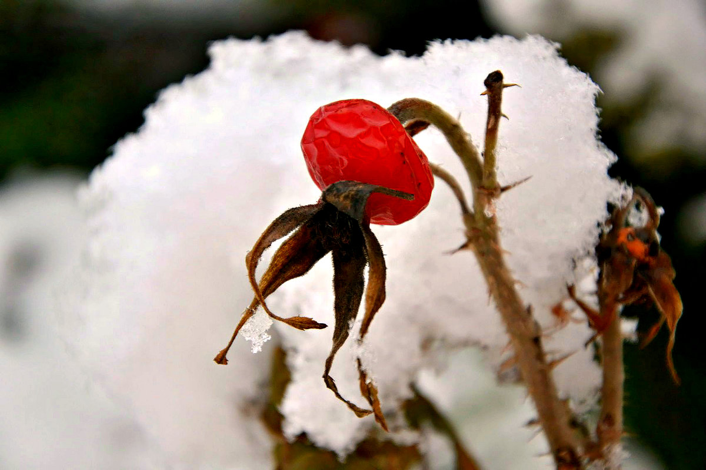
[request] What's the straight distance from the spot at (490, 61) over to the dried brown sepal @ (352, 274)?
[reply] about 2 inches
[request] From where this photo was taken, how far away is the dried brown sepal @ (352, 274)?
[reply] about 5 inches
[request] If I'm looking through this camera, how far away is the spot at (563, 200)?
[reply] about 6 inches
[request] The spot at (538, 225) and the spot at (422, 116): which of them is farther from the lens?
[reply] the spot at (538, 225)
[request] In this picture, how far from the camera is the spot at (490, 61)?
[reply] about 6 inches
